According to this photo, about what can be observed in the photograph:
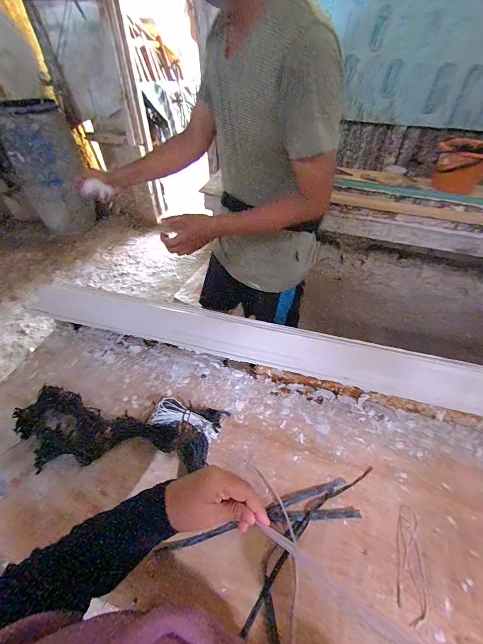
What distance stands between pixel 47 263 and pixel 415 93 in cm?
246.3

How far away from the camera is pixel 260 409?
64.3 centimetres

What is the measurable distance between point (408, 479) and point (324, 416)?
0.181 metres

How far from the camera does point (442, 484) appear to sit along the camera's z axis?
1.777 feet

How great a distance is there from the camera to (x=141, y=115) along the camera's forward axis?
2.118 meters

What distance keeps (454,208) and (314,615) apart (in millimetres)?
1457

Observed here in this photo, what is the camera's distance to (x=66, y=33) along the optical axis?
6.101ft

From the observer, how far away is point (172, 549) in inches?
18.17

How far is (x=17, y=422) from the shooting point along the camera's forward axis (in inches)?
22.55

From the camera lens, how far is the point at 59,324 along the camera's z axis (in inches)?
30.36

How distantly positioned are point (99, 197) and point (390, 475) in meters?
1.065

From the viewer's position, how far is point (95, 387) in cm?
66.9

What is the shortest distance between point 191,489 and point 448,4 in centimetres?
214.0

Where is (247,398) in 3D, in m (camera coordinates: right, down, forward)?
(0.014, 0.169, 0.659)

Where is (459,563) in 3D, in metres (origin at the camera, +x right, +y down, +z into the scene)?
(0.342, 0.378, 0.465)

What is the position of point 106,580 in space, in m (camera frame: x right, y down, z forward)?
(-0.152, 0.292, 0.336)

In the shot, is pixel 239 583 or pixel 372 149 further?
pixel 372 149

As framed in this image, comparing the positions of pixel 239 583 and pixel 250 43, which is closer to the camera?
pixel 239 583

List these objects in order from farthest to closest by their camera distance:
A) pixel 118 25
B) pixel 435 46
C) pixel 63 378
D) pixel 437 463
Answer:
pixel 118 25 → pixel 435 46 → pixel 63 378 → pixel 437 463

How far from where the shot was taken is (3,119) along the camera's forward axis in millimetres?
1965

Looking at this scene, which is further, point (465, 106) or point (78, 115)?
point (78, 115)

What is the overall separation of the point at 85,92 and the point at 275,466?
2519 mm

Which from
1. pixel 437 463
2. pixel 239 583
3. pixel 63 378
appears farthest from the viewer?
pixel 63 378
